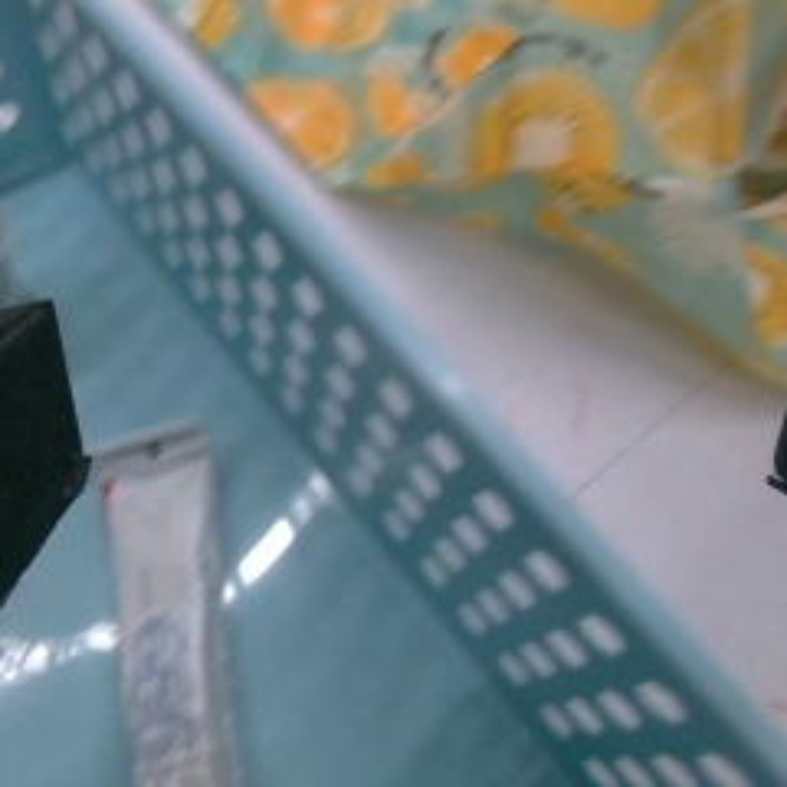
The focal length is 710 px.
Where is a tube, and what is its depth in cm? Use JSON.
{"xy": [172, 641], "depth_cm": 16.7}
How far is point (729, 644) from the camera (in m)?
0.204
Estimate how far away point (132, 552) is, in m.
0.181
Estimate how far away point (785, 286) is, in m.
0.256
